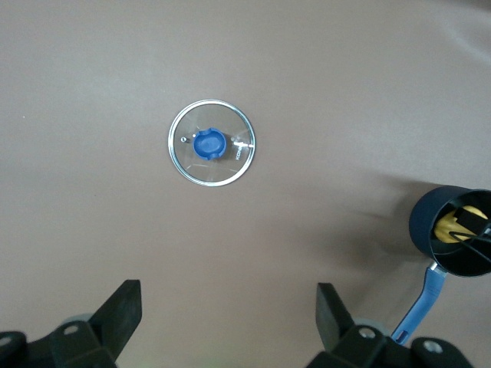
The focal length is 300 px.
Q1. the blue knob relative to the jaws, all three axes please
[A] 0.06 m to the right; 0.11 m down; 0.40 m forward [B] 0.06 m to the left; 0.11 m up; 0.40 m forward [C] 0.06 m to the left; 0.11 m down; 0.40 m forward [D] 0.06 m to the right; 0.11 m up; 0.40 m forward
A1. [B] 0.06 m to the left; 0.11 m up; 0.40 m forward

